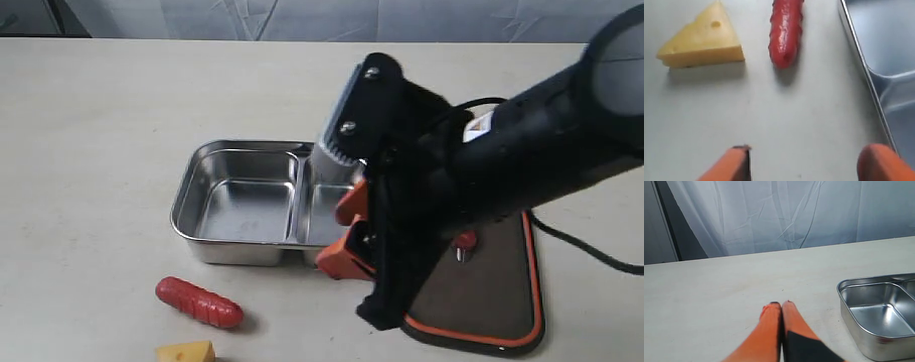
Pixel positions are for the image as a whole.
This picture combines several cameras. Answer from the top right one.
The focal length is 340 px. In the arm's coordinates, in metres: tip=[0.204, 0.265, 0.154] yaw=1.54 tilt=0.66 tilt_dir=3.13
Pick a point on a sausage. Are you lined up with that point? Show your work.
Sausage: at (785, 18)
Where the gripper would land, going straight down: (808, 179)
Error right in the image ≈ -0.022 m
Error up in the image ≈ 0.137 m
Image right, in the arm's axes = (cos(yaw), sin(yaw)) = (cos(1.54), sin(1.54)) = (0.031, 1.000)
Image up, in the arm's axes = (-sin(yaw), cos(yaw)) = (-1.000, 0.031)
Move = error right × image right + error up × image up = -0.022 × (0.031, 1.000) + 0.137 × (-1.000, 0.031) = (-0.138, -0.018) m
Target = tip + move = (0.204, 0.265) + (-0.138, -0.018) = (0.066, 0.247) m
Length of the move = √((-0.138)² + (-0.018)²) = 0.139 m
Lined up (within 0.02 m)? 0.139 ≥ 0.02, so no
